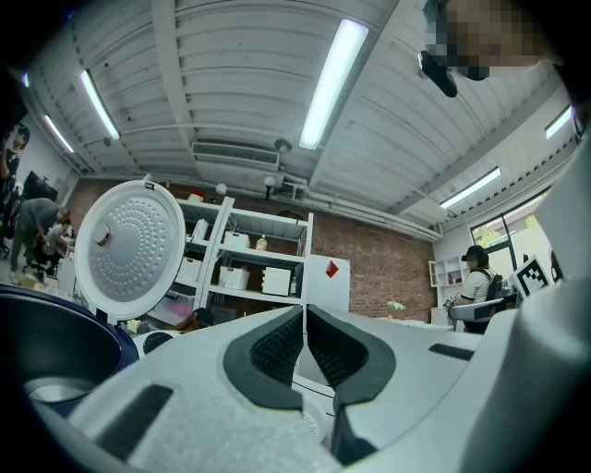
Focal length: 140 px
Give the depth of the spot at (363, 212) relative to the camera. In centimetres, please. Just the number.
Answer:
235.8
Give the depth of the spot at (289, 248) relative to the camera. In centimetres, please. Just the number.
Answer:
209.7
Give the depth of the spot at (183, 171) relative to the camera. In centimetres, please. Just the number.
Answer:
204.1
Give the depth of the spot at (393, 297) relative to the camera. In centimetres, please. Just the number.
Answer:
224.0
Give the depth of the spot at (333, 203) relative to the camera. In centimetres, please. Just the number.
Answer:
224.1
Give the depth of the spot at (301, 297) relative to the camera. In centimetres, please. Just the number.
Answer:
129.0
